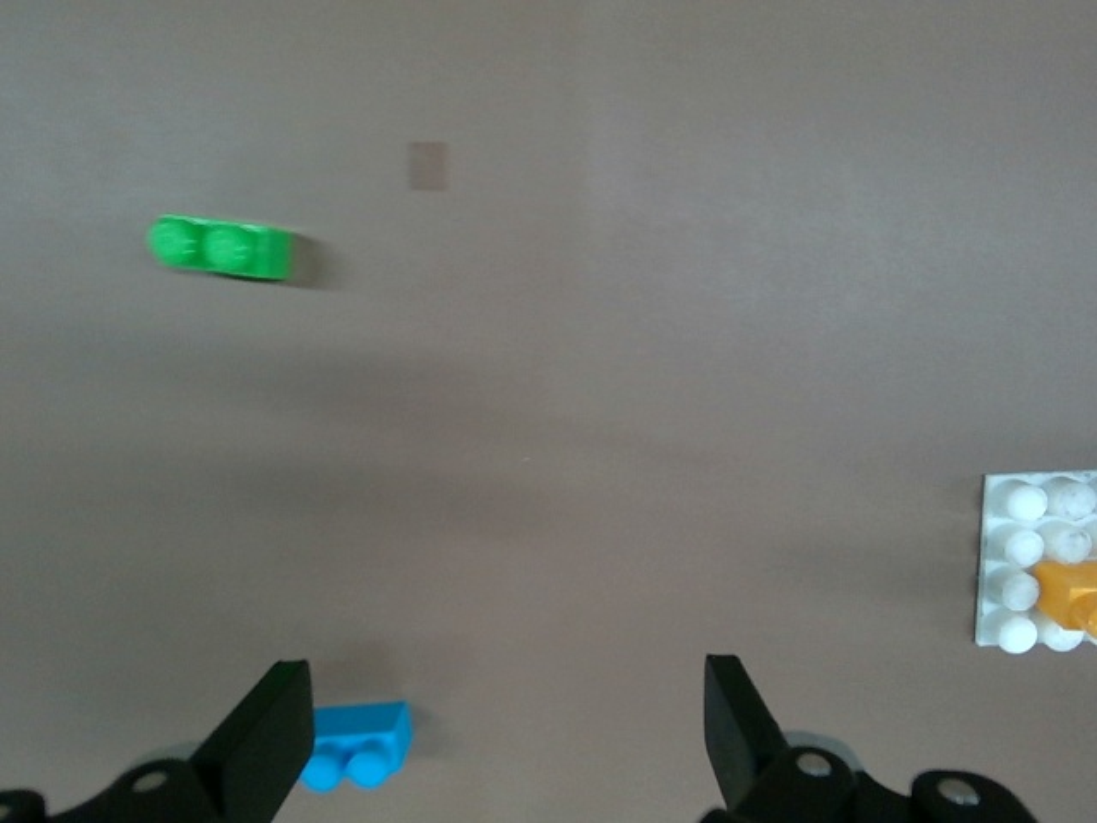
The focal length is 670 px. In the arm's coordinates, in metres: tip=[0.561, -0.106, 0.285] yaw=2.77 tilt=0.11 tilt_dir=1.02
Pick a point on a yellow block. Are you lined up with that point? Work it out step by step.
Yellow block: pixel (1070, 595)
Going straight down, the gripper lands at: (547, 426)
Gap right in the picture: about 0.338 m
Gap up in the picture: about -0.108 m
Picture right, in the arm's axes = (cos(yaw), sin(yaw)) = (cos(2.77), sin(2.77)) = (-0.932, 0.363)
Picture up, in the arm's axes = (-sin(yaw), cos(yaw)) = (-0.363, -0.932)
Move = gap right * picture right + gap up * picture up = 0.338 * (-0.932, 0.363) + (-0.108) * (-0.363, -0.932) = (-0.276, 0.223) m
New position = tip + move = (0.561, -0.106) + (-0.276, 0.223) = (0.285, 0.117) m
Distance to move = sqrt((-0.276)^2 + 0.223^2) = 0.355 m
Lined up (within 0.02 m)? 0.355 >= 0.02, so no
